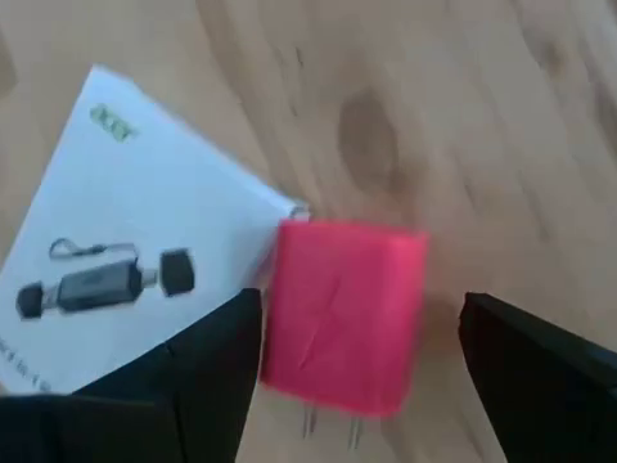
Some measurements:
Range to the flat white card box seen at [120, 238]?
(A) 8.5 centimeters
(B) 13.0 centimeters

B

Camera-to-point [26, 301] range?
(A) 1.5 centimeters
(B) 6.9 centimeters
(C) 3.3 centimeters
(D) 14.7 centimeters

D

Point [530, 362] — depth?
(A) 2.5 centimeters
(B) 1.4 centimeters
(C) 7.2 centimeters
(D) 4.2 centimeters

C

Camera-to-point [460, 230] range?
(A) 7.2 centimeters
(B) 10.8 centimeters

B

